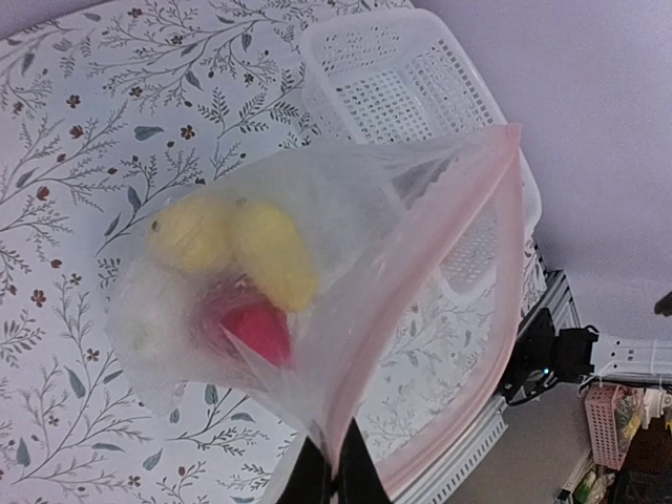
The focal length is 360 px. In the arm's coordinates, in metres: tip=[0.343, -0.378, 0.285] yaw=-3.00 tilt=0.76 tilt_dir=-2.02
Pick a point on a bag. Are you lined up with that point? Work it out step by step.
Bag: at (269, 286)
Where the gripper would land if lowered straight down: (204, 338)
Error right in the picture ≈ 0.027 m
Error up in the picture ≈ 0.049 m
Picture right, in the arm's axes = (cos(yaw), sin(yaw)) = (cos(-3.00), sin(-3.00)) = (-0.990, -0.141)
Picture up, in the arm's axes = (-sin(yaw), cos(yaw)) = (0.141, -0.990)
Move = error right × picture right + error up × picture up = 0.027 × (-0.990, -0.141) + 0.049 × (0.141, -0.990) = (-0.020, -0.052) m
Target = tip + move = (0.343, -0.378) + (-0.020, -0.052) = (0.323, -0.430) m
Length of the move = √((-0.020)² + (-0.052)²) = 0.056 m
Lined up (within 0.02 m)? 0.056 ≥ 0.02, so no
